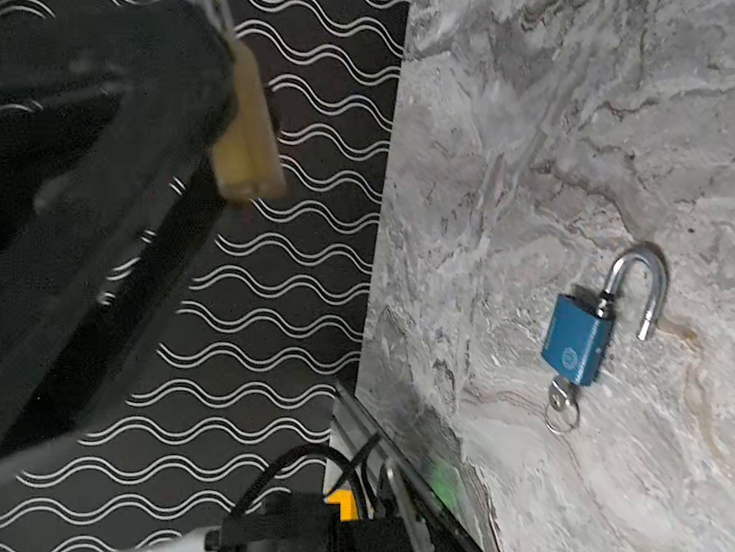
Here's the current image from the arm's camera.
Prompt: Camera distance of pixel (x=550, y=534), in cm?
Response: Approx. 28.7 cm

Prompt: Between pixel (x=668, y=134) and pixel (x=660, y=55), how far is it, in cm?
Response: Approx. 3.8 cm

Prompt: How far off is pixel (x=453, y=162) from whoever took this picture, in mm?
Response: Approx. 459 mm

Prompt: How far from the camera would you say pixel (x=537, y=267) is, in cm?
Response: Approx. 32.7 cm

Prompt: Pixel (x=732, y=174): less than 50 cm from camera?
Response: Yes

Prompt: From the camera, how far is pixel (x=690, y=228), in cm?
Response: Approx. 22.3 cm

